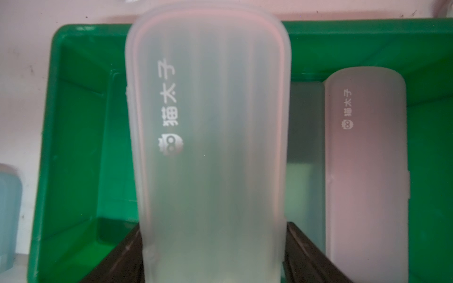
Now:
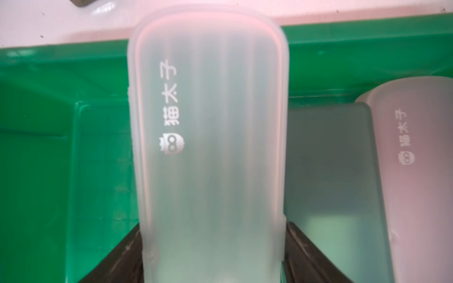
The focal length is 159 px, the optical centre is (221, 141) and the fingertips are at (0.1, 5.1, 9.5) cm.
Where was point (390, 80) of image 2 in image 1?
[344, 68]
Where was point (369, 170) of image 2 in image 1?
[319, 131]
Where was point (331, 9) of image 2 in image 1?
[312, 9]
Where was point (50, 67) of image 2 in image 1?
[103, 39]
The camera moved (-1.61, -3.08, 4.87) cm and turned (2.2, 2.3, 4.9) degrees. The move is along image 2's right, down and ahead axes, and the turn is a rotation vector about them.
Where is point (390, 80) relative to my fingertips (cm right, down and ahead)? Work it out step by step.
Same point in image 1: (344, 68)
Lens distortion: small
Without the rotation = (344, 68) rotated by (-2.2, -2.3, -4.9) degrees = (326, 68)
Shift in x = 326 − 390 = -64 px
Pixels from centre = 326 − 221 = 105 px
Depth = (focal length × move right − pixels from centre × move ahead) / shift = (159 × (-1.61) − 105 × 4.87) / (-64) = (-255.99 − 511.35) / (-64) = -767.34 / (-64) = 12.0 cm
Right of the camera ≈ 12.8 cm
Down from the camera ≈ -4.3 cm
Offset = (right, down, depth) − fingertips = (12.8, -4.3, 12.0) − (0.1, 5.1, 9.5) = (12.7, -9.4, 2.5) cm
If I closed now, would that point be between the fingertips? no
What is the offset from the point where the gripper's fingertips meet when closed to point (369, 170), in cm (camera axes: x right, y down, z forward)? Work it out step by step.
Same point in image 1: (319, 131)
Lens distortion: small
Without the rotation = (319, 131) rotated by (-2.2, -2.3, -4.9) degrees = (309, 129)
Shift in x = 309 − 369 = -60 px
Pixels from centre = 309 − 221 = 88 px
Depth = (focal length × move right − pixels from centre × move ahead) / shift = (159 × (-1.61) − 88 × 4.87) / (-60) = (-255.99 − 428.56) / (-60) = -684.55 / (-60) = 11.4 cm
Right of the camera = (x − centre x) × depth / focal length = (369 − 221) × 11.4 / 159 = 10.6 cm
Down from the camera = (y − centre y) × depth / focal length = (170 − 141) × 11.4 / 159 = 2.1 cm
Offset = (right, down, depth) − fingertips = (10.6, 2.1, 11.4) − (0.1, 5.1, 9.5) = (10.5, -3.0, 1.9) cm
If I closed now, would that point be between the fingertips? no
